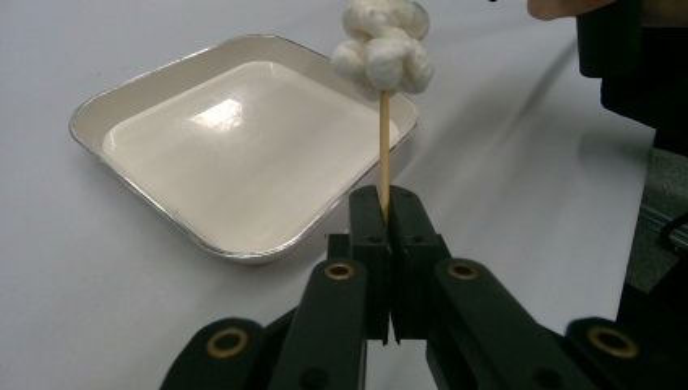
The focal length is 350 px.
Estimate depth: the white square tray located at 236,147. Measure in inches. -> 7.9 inches
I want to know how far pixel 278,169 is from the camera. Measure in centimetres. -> 19.1 centimetres
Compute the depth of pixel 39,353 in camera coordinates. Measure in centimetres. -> 12.4 centimetres
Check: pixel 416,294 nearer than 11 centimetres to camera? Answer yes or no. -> yes
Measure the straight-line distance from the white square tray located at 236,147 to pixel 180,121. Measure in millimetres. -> 42 millimetres
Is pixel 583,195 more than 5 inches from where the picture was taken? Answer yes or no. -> yes
